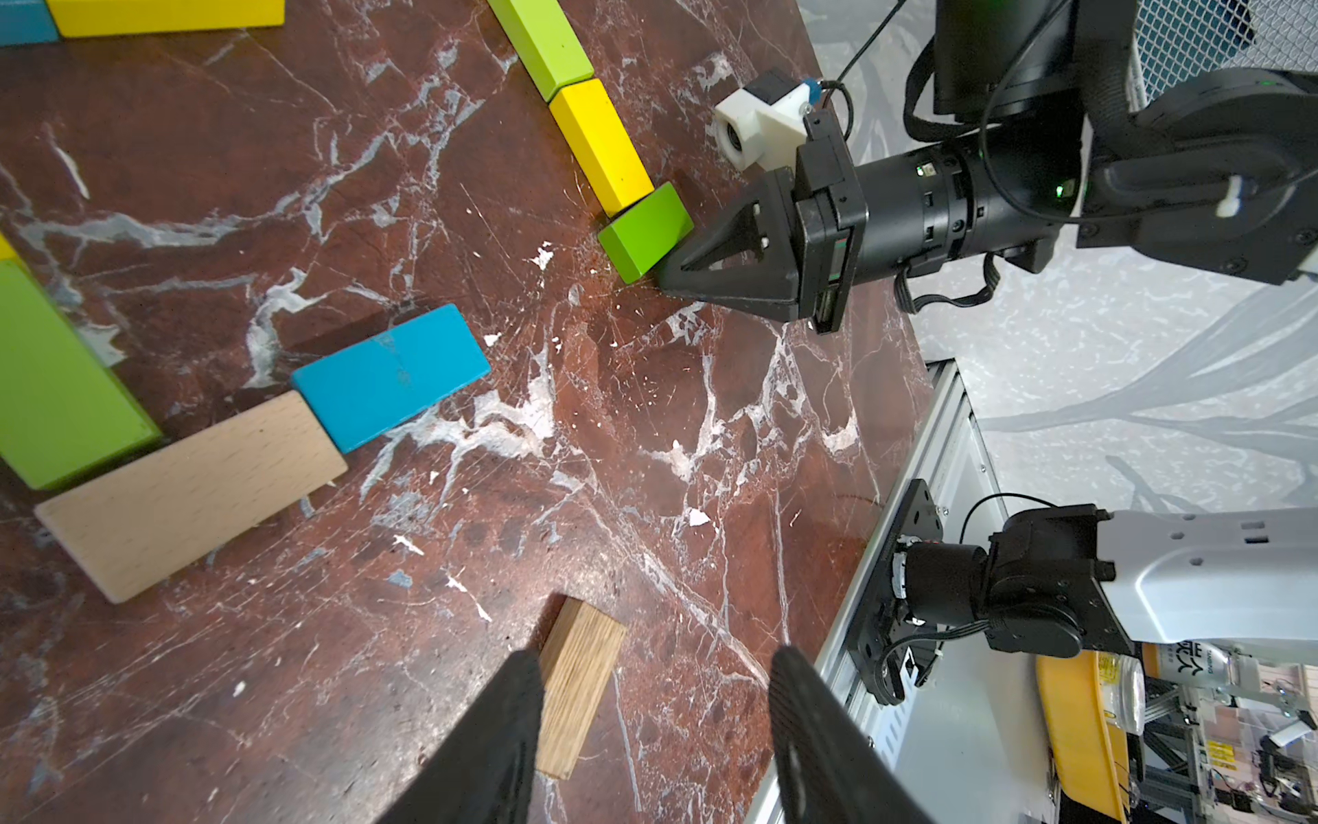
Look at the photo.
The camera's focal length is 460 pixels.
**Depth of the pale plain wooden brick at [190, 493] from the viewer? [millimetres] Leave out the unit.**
130

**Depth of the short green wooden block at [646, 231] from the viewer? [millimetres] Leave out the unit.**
259

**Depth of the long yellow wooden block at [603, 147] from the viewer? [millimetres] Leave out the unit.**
246

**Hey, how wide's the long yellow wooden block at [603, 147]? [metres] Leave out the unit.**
0.032

